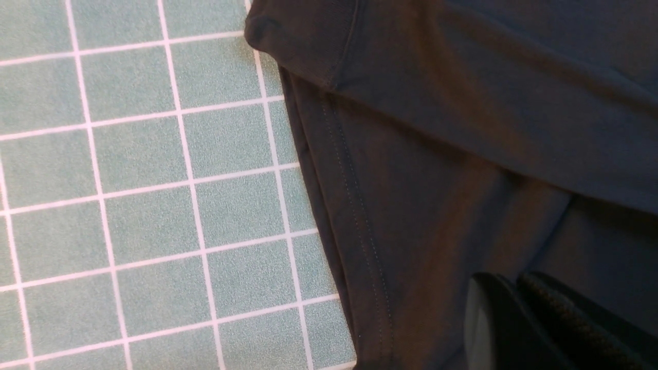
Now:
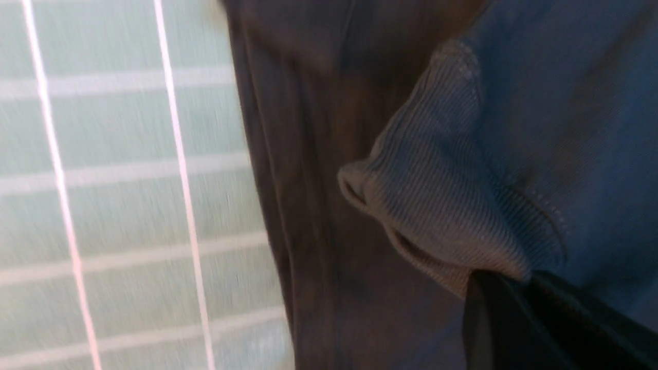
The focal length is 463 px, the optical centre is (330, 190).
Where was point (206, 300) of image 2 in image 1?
[309, 333]
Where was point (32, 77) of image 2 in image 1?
[183, 164]
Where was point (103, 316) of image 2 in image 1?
[230, 346]
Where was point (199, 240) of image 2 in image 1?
[302, 282]
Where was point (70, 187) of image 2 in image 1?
[207, 243]
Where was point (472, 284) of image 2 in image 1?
on the gripper
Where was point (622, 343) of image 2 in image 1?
on the gripper
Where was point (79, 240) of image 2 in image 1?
[213, 284]
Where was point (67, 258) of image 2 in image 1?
[204, 298]
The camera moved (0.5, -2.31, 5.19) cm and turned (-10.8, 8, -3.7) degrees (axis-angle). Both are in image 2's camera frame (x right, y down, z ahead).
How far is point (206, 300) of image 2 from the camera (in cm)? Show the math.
Same point in image 1: (309, 333)
Lens distortion: small
Corrected for the turn = (309, 333) rotated by (10.8, -8, 3.7) degrees = (239, 240)
Disparity in y = 240 - 300 = -60 px
Pixels from centre = 240 - 190 = 50 px
Depth = (focal length * move down - pixels from centre * move ahead) / disparity = (463 * (-2.31) - 50 * 5.19) / (-60) = (-1069.53 - 259.5) / (-60) = -1329.03 / (-60) = 22.2 cm
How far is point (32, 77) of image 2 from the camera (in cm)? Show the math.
Same point in image 1: (183, 164)
Lens distortion: small
Corrected for the turn = (183, 164) rotated by (10.8, -8, 3.7) degrees = (107, 57)
Disparity in x = 107 - 32 = 75 px
Pixels from centre = 107 - 330 = -223 px
Depth = (focal length * move right - pixels from centre * move ahead) / disparity = (463 * 0.5 - (-223) * 5.19) / 75 = (231.5 - (-1157.37)) / 75 = 1388.87 / 75 = 18.5 cm
